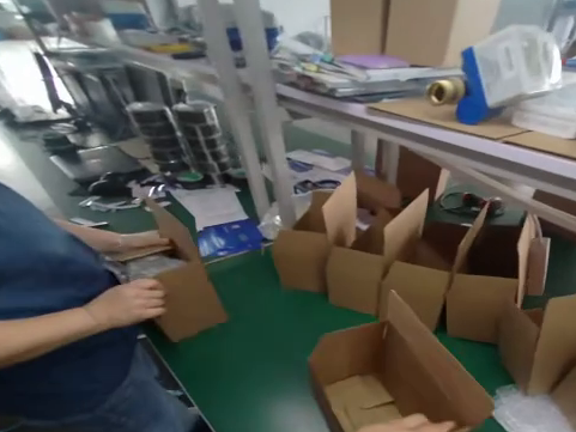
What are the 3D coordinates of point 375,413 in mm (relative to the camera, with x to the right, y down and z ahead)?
(125, 397, 483)

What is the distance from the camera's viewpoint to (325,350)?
492 millimetres

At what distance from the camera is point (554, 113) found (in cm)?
44.9

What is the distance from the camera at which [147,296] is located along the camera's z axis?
1.980ft

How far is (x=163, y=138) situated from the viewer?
1444 millimetres

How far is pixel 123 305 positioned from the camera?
22.75 inches

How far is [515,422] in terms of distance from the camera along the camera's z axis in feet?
1.409

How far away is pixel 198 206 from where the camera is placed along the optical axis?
1.303 m

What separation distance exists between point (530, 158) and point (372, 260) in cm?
33.8

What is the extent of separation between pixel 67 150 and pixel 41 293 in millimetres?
1384

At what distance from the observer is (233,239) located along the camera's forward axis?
1121 mm

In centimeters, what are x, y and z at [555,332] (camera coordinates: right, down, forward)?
(34.9, 19.2, 40.5)

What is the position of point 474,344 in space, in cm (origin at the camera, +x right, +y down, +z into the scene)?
(36.0, 32.1, 62.8)

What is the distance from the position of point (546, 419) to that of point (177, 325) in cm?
66.4

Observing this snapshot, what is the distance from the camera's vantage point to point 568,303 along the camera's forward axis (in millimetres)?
383

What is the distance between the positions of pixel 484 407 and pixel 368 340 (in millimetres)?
236
